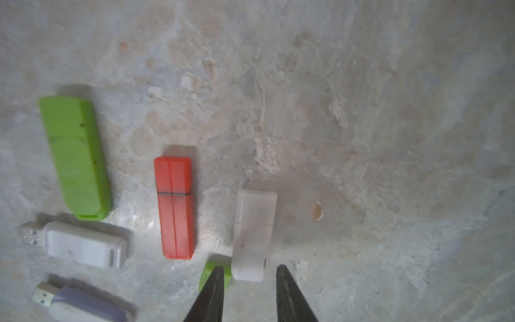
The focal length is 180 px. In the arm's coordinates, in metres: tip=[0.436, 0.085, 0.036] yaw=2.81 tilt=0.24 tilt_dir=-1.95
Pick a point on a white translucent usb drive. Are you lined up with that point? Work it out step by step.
White translucent usb drive: pixel (253, 234)
Where the gripper would land: (251, 259)
Gap right in the picture: about 0.001 m
Gap up in the picture: about 0.015 m
Picture right, in the arm's axes = (cos(yaw), sin(yaw)) = (cos(2.81), sin(2.81)) = (-0.946, 0.326)
Picture up, in the arm's axes = (-sin(yaw), cos(yaw)) = (-0.326, -0.946)
Move = gap right * picture right + gap up * picture up = 0.001 * (-0.946, 0.326) + 0.015 * (-0.326, -0.946) = (-0.006, -0.014) m
New position = tip + move = (0.436, 0.085) + (-0.006, -0.014) = (0.430, 0.071) m
Distance to move = sqrt((-0.006)^2 + (-0.014)^2) = 0.015 m
Lined up (within 0.02 m)? 0.015 < 0.02, so yes
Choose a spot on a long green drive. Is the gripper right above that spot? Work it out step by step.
Long green drive: pixel (74, 156)
Where the gripper would land: (251, 259)
Gap right in the picture: about -0.087 m
Gap up in the picture: about 0.057 m
Picture right, in the arm's axes = (cos(yaw), sin(yaw)) = (cos(2.81), sin(2.81)) = (-0.946, 0.326)
Picture up, in the arm's axes = (-sin(yaw), cos(yaw)) = (-0.326, -0.946)
Move = gap right * picture right + gap up * picture up = -0.087 * (-0.946, 0.326) + 0.057 * (-0.326, -0.946) = (0.064, -0.082) m
New position = tip + move = (0.436, 0.085) + (0.064, -0.082) = (0.500, 0.003) m
Distance to move = sqrt(0.064^2 + (-0.082)^2) = 0.104 m
Lined up (within 0.02 m)? 0.104 >= 0.02, so no
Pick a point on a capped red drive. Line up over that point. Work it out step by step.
Capped red drive: pixel (175, 207)
Where the gripper would land: (251, 259)
Gap right in the picture: about -0.040 m
Gap up in the picture: about 0.032 m
Picture right, in the arm's axes = (cos(yaw), sin(yaw)) = (cos(2.81), sin(2.81)) = (-0.946, 0.326)
Picture up, in the arm's axes = (-sin(yaw), cos(yaw)) = (-0.326, -0.946)
Move = gap right * picture right + gap up * picture up = -0.040 * (-0.946, 0.326) + 0.032 * (-0.326, -0.946) = (0.027, -0.043) m
New position = tip + move = (0.436, 0.085) + (0.027, -0.043) = (0.463, 0.042) m
Distance to move = sqrt(0.027^2 + (-0.043)^2) = 0.051 m
Lined up already (within 0.02 m)? 0.051 >= 0.02, so no
